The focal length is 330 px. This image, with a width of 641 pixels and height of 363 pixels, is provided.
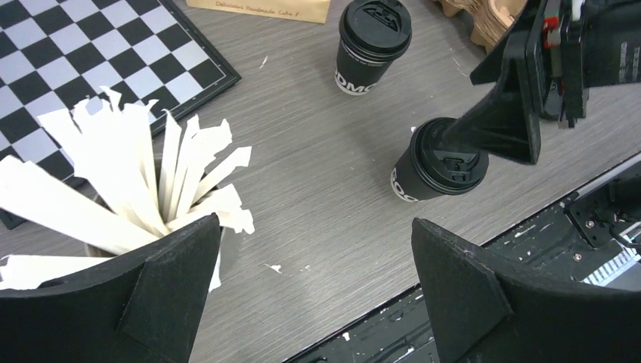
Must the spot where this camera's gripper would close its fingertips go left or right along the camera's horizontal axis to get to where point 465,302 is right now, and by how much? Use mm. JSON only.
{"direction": "right", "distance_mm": 45}

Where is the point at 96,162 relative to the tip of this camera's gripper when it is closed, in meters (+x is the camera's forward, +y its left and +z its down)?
(0.058, 0.141, -0.031)

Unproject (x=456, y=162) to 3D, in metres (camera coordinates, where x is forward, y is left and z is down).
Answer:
(0.350, -0.146, -0.023)

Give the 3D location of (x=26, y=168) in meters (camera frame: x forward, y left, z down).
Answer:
(0.187, 0.171, -0.009)

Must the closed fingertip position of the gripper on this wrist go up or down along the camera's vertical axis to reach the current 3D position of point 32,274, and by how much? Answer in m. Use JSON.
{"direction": "down", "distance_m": 0.034}

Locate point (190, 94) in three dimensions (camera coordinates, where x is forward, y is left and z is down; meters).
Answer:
(0.425, 0.170, -0.117)

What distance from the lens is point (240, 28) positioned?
0.487 m

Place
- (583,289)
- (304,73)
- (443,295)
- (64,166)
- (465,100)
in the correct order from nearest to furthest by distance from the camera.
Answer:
(583,289)
(443,295)
(64,166)
(304,73)
(465,100)

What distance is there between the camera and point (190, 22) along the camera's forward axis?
0.455 m

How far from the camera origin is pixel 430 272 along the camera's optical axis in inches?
4.91

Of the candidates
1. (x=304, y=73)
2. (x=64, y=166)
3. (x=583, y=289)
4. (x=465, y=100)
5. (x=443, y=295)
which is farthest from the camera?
(x=465, y=100)

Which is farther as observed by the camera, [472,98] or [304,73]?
[472,98]

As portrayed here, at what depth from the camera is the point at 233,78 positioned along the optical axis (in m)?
0.441

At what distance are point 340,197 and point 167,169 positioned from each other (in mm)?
241

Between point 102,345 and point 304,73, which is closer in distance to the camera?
point 102,345

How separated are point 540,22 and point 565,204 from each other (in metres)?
0.402

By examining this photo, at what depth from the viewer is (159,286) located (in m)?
0.094

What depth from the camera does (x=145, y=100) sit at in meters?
0.413

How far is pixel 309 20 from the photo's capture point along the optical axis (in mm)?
506

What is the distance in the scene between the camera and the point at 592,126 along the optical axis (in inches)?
21.34

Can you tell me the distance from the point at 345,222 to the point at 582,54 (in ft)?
0.967

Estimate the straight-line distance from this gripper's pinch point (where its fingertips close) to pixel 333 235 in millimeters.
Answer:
281

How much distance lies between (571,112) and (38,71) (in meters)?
0.563

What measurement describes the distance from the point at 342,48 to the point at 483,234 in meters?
0.318

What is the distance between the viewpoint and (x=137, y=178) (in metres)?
0.227

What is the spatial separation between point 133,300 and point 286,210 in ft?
1.128
